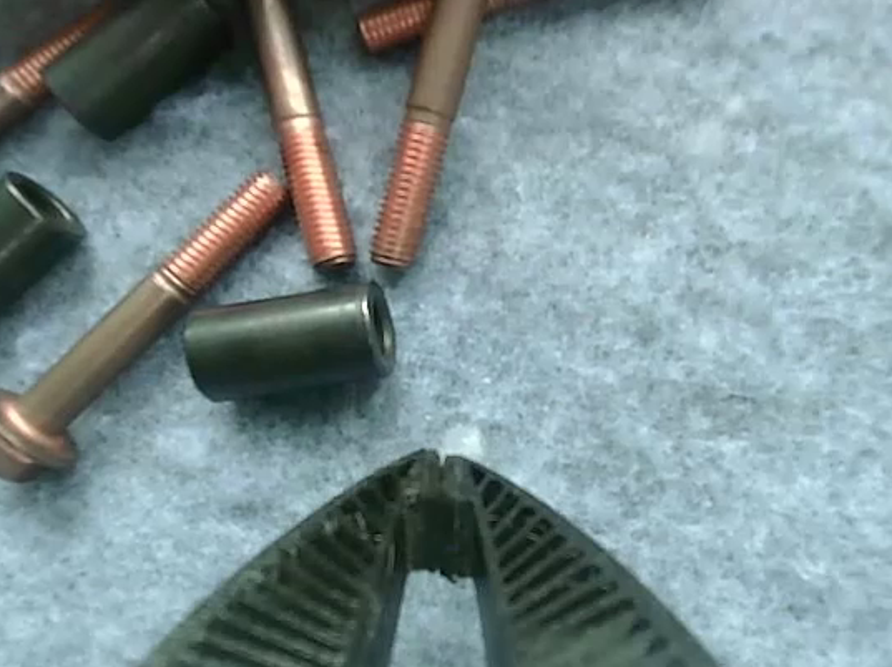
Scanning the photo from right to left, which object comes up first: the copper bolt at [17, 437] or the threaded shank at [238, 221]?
The threaded shank

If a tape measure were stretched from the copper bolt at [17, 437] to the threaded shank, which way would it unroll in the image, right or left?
Right

